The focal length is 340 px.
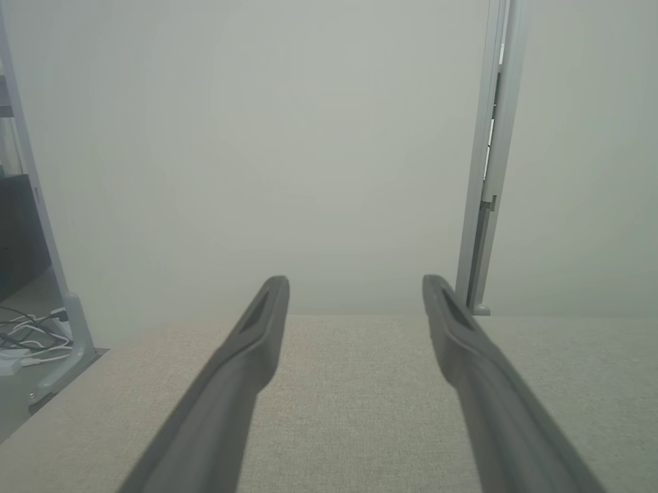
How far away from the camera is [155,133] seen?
27.60 inches

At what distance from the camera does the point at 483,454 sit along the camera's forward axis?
0.202ft

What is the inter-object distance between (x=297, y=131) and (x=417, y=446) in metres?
0.58

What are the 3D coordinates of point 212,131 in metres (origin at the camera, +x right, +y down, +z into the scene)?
(-0.231, -0.229, 0.689)

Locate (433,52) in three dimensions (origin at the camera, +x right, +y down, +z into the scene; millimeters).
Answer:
(191, -358, 595)

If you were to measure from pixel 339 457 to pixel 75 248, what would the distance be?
829 millimetres

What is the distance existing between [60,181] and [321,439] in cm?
80.4

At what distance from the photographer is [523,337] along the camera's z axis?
0.41 m

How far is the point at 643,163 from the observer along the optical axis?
61.5 cm

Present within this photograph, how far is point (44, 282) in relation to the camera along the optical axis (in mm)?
1521

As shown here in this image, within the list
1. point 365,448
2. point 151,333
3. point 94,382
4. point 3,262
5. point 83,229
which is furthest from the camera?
point 3,262

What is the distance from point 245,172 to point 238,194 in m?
0.05

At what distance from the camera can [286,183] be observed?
0.72 meters

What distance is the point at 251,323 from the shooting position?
0.09m

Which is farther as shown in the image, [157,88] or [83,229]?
[83,229]

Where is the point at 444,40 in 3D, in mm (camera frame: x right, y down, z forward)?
(209, -376, 585)

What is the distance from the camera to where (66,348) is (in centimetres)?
112.3

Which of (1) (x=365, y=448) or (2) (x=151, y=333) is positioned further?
(2) (x=151, y=333)

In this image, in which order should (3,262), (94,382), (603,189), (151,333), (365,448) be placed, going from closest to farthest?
(365,448) → (94,382) → (151,333) → (603,189) → (3,262)

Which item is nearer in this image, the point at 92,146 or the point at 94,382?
the point at 94,382

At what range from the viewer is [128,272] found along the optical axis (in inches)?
32.79

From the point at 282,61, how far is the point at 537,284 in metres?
0.72

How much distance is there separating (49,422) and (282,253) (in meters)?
0.49
